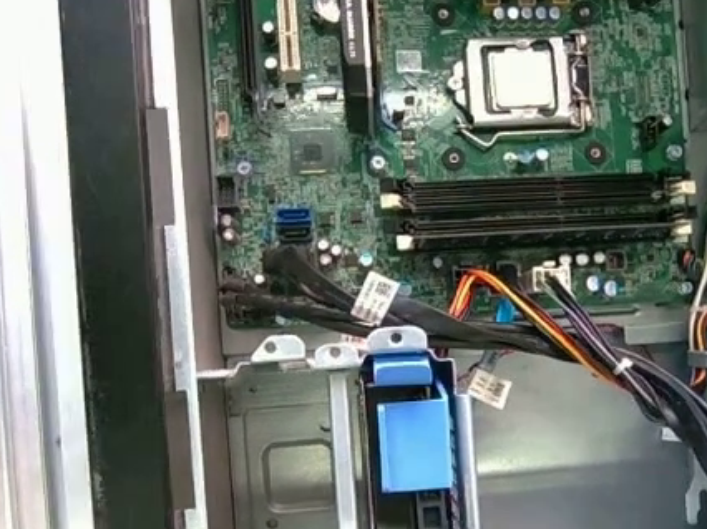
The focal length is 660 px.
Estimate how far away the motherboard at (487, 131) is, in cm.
34.2
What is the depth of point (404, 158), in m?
0.331
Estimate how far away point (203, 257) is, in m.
0.288
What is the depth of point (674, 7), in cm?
34.9
